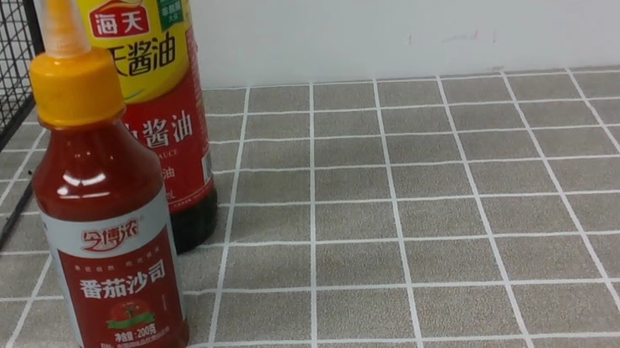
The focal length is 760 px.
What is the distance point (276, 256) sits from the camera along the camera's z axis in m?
0.415

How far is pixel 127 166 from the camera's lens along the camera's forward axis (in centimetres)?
29.2

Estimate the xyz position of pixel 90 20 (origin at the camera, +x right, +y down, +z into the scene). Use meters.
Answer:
(-0.097, -0.068, 0.339)

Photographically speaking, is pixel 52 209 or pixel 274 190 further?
pixel 274 190

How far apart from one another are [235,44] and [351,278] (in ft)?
0.879

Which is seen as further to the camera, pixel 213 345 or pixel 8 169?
pixel 8 169

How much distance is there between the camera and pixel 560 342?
1.142 feet

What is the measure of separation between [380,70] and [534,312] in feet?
0.960

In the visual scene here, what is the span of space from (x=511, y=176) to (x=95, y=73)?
0.286m

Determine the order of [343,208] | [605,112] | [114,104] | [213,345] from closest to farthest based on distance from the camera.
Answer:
[114,104] < [213,345] < [343,208] < [605,112]

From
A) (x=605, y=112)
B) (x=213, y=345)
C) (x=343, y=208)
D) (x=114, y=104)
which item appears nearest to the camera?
(x=114, y=104)

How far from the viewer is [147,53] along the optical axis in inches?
13.98

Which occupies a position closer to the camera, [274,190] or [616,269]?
[616,269]

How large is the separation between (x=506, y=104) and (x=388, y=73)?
0.100 metres

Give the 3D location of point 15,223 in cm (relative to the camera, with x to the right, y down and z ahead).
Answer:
(-17.8, 3.0, 45.5)

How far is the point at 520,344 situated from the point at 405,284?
6.6 centimetres

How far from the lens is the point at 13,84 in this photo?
0.579m

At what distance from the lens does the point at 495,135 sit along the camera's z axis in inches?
20.53

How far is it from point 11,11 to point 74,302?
0.313 metres

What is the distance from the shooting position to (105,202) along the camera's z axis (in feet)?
0.941

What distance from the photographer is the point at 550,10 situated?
588 millimetres

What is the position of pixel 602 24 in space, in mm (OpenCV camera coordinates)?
(223, -113, 595)

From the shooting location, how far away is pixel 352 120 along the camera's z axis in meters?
0.552
